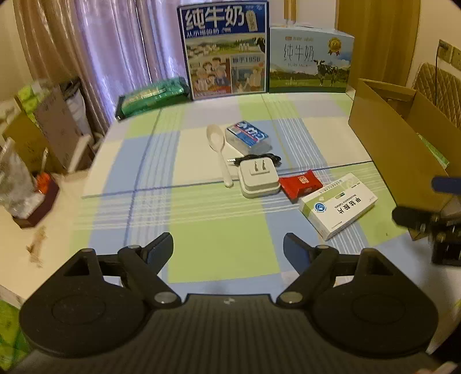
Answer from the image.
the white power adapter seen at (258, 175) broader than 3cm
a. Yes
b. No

a

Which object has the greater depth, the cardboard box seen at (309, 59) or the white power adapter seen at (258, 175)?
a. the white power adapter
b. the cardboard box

b

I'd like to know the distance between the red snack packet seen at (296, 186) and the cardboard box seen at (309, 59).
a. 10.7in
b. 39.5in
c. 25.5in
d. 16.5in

d

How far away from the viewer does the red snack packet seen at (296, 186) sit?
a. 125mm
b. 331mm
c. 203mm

b

